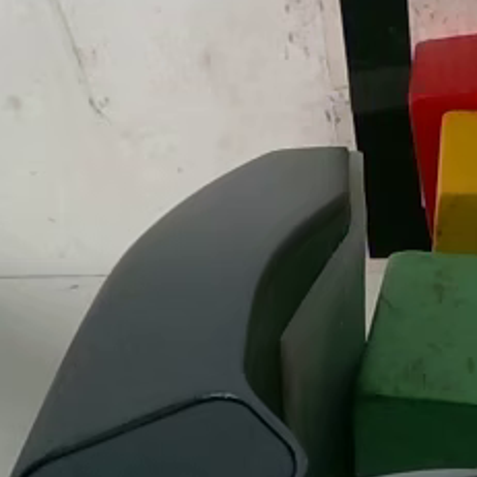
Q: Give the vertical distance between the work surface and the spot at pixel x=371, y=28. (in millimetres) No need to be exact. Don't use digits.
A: zero millimetres
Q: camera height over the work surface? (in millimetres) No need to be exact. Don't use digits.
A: two hundred seventeen millimetres
